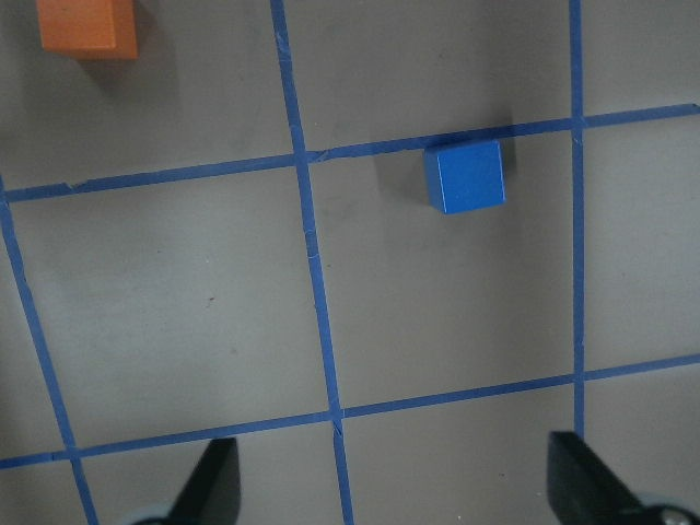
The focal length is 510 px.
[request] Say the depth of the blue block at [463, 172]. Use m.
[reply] 0.383 meters
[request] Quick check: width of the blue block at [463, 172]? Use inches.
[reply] 2.4 inches
